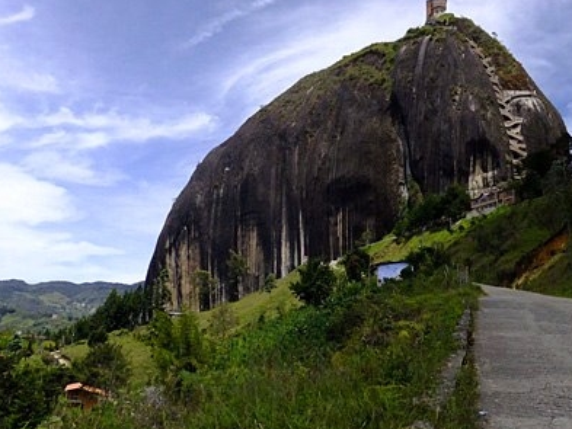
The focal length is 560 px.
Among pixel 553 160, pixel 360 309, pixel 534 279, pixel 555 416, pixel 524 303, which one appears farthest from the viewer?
pixel 553 160

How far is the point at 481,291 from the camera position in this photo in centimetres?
1885

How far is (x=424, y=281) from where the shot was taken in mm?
22059

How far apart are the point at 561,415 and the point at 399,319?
18.5 feet

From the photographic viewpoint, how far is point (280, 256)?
79.5 meters

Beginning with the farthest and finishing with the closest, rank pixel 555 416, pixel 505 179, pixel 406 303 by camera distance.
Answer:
1. pixel 505 179
2. pixel 406 303
3. pixel 555 416

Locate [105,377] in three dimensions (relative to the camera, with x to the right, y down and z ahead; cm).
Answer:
(-154, 139, 482)

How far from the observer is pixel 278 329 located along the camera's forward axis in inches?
598

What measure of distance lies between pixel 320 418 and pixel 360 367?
1.81m

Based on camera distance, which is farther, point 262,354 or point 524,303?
point 524,303

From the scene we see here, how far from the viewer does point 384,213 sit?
71774mm

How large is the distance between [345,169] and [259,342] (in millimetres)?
63749

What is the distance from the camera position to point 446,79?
72579 mm

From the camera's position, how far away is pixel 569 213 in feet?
103

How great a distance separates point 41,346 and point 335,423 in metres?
78.3

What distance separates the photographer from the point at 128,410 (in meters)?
4.40

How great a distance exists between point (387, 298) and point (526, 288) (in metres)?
18.7

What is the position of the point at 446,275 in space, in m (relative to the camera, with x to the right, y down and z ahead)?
(6.16, 2.35, 21.78)

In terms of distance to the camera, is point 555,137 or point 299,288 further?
point 555,137

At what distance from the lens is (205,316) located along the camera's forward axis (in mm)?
65492

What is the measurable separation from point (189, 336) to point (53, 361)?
33349 mm

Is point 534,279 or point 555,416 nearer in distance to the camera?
point 555,416

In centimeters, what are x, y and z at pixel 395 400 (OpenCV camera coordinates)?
(90, 153, 466)
